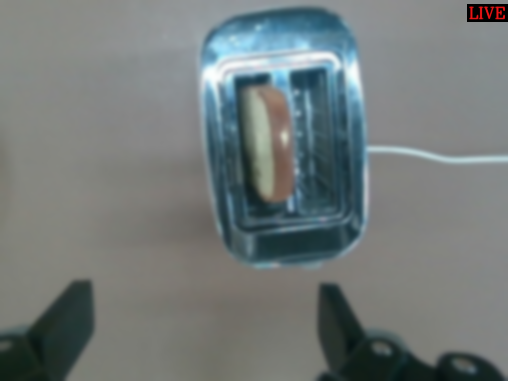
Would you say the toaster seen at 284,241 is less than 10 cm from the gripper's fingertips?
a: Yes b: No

b

